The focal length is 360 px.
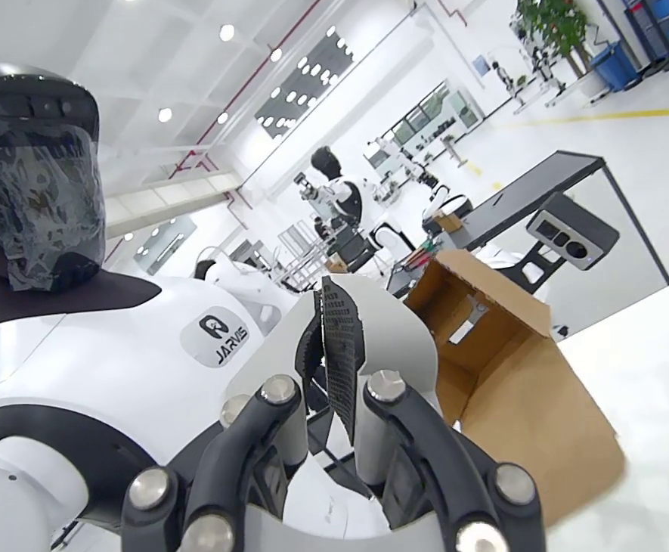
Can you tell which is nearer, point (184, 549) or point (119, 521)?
point (184, 549)

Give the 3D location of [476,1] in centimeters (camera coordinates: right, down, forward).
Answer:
(221.8, -432.8, 561.9)

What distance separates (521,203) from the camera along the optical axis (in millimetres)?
1064

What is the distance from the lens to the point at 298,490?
457mm

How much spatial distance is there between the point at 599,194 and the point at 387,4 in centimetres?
707.3

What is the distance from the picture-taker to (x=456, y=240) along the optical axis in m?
1.20

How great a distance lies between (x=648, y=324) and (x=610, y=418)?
0.770ft

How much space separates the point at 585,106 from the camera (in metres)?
4.56

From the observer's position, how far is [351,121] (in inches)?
275.97

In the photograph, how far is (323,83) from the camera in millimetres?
7013

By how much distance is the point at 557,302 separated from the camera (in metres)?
1.05

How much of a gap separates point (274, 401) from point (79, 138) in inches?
17.58

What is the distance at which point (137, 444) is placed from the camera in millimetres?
318

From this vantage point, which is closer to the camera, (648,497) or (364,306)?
(364,306)

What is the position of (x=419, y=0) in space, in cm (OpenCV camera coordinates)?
(142.5, -466.6, 612.7)

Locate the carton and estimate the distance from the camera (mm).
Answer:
(487, 359), 271 mm

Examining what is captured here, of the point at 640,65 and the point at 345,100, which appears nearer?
the point at 640,65

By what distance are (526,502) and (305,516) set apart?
1.547ft
